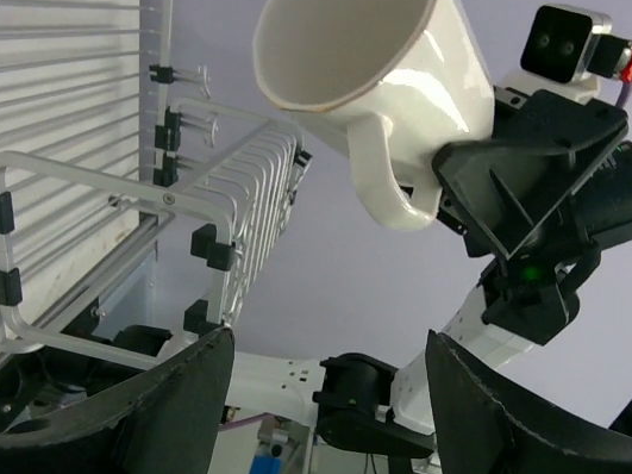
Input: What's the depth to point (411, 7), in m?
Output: ~0.16 meters
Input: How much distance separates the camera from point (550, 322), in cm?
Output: ~35 centimeters
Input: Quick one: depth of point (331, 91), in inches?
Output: ~7 inches
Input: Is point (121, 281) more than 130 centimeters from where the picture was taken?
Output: no
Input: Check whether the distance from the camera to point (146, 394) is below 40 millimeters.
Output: no
